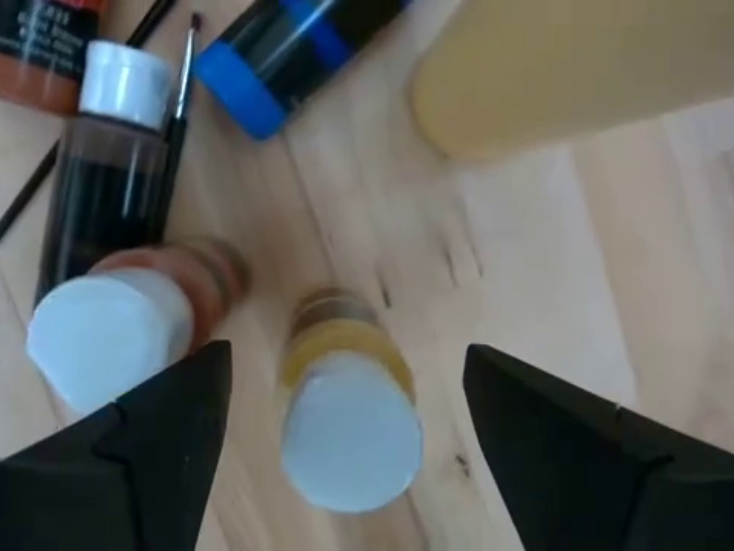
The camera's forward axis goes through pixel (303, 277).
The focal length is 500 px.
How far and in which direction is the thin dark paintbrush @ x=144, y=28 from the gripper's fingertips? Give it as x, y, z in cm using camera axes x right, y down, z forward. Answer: -6.7, -10.7, 6.7
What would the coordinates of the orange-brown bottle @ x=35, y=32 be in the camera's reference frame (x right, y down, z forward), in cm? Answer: -8.1, -7.4, 15.0
